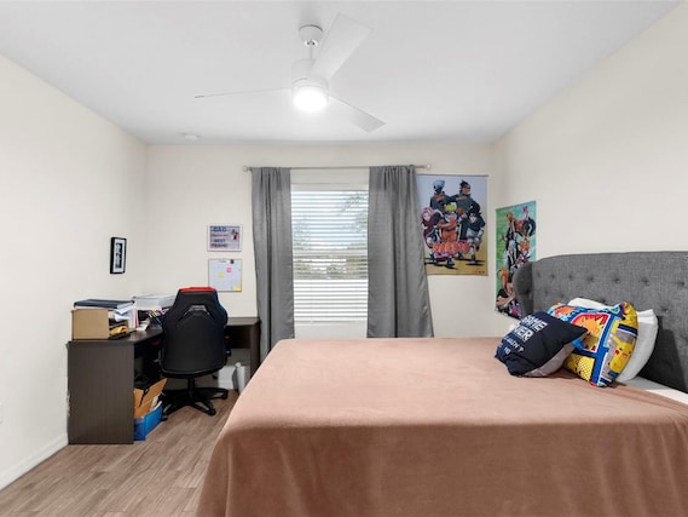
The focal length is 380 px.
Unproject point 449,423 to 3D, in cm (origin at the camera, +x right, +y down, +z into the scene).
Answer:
(38, 59, 137)

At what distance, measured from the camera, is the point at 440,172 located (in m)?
3.87

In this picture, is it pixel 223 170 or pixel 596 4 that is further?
pixel 223 170

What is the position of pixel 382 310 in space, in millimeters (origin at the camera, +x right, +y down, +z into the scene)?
(387, 521, 3792)

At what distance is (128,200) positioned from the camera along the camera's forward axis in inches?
139

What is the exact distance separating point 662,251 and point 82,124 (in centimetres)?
382

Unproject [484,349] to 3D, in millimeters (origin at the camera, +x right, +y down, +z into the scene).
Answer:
(898, 581, 2432)

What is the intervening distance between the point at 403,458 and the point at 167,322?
235 centimetres

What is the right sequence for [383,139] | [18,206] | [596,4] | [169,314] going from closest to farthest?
[596,4] < [18,206] < [169,314] < [383,139]

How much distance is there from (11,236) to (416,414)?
8.30ft

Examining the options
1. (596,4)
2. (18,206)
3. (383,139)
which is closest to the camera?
(596,4)

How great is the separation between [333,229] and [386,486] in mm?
2805

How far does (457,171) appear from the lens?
152 inches

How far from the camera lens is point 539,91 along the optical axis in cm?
265

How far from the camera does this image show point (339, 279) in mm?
3912

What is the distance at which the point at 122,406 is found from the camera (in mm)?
2737

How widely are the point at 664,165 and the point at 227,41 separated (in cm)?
229

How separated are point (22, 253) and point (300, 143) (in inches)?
95.7

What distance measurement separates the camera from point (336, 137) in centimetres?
360

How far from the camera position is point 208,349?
3.12 meters

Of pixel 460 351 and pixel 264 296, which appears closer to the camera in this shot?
pixel 460 351

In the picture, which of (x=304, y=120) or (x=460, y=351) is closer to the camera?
(x=460, y=351)

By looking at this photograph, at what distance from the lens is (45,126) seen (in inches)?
99.1
